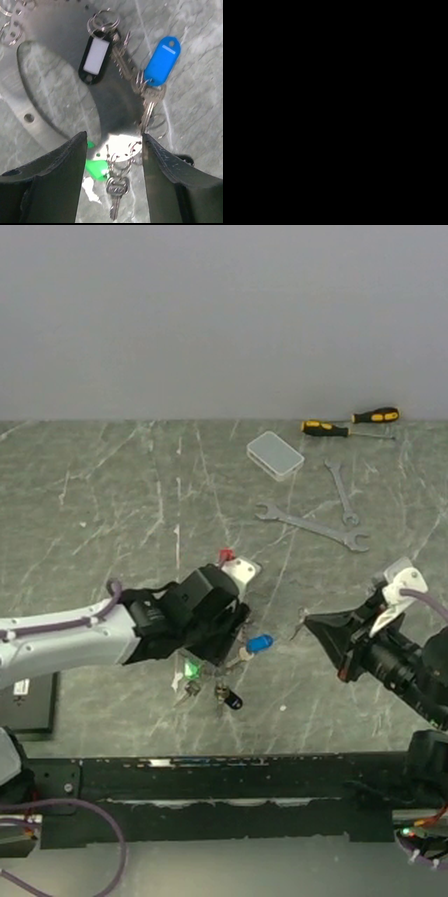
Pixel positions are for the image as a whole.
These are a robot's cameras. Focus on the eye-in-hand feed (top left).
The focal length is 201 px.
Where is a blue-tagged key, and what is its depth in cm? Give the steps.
Position in the image: (162, 61)
Edge pixels: (150, 85), (175, 36)
Size in the image = √((175 − 150)² + (85 − 36)²) = 55 px
Physical size ≈ 5.1 cm
Depth = focal length × physical size / size in the image = 201 × 5.1 / 55 = 18.6 cm
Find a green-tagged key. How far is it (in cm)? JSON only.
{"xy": [97, 169], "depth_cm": 20.7}
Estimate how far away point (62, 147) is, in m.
0.11
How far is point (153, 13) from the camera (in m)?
0.18
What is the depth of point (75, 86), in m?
0.19
